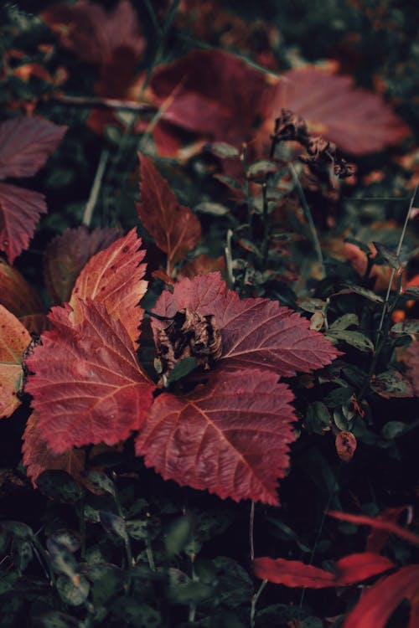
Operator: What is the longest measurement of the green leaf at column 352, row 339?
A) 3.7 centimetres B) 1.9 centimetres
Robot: B
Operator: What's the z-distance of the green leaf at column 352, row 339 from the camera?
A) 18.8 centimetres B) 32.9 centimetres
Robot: B
